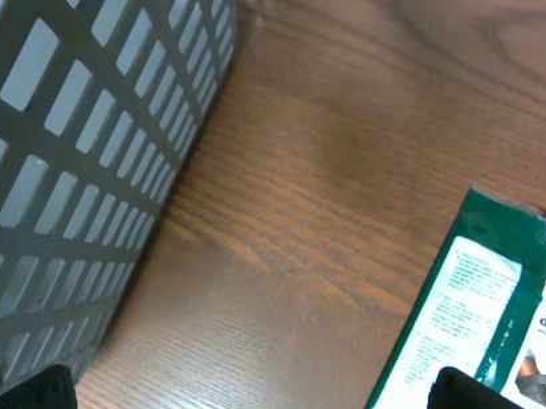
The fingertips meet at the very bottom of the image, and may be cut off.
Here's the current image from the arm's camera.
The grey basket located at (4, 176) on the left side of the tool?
Yes.
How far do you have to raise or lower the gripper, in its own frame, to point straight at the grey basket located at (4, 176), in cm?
up 3.1
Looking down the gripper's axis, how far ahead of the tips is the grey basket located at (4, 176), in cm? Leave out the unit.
5.6
